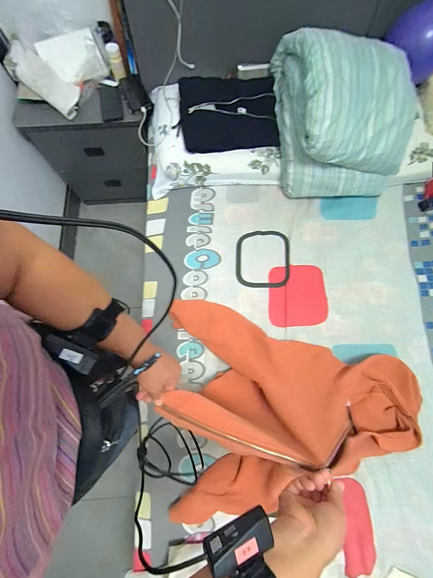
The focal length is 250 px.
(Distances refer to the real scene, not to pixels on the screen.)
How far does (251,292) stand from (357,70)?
27.87 inches

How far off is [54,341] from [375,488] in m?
0.844

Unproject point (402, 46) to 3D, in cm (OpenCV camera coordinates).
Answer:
(54.8, -71.1, 74.2)

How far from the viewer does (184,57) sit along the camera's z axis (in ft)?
3.088

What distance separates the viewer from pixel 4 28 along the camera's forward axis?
1.035 metres

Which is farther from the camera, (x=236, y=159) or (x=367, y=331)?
(x=236, y=159)

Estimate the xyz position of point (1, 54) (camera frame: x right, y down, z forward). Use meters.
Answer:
(-0.789, -0.861, 0.928)

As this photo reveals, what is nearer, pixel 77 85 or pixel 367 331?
pixel 367 331

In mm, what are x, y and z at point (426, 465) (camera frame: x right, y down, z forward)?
(556, 468, 669)

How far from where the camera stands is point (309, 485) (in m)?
0.353

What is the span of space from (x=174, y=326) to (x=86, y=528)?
99.7 centimetres

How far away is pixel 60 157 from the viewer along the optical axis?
3.718ft

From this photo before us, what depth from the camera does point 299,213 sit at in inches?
34.54

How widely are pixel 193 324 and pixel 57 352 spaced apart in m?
0.465

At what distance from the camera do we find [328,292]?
0.813 meters

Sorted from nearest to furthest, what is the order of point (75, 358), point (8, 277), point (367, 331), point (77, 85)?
point (8, 277) → point (75, 358) → point (367, 331) → point (77, 85)

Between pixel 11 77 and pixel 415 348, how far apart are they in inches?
67.65

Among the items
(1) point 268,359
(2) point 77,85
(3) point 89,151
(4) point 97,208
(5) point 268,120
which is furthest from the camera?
(4) point 97,208

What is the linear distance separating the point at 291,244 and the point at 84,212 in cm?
124.4

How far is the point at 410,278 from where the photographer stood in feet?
2.623

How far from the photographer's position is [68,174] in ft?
4.019

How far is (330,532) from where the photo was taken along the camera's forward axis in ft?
0.985
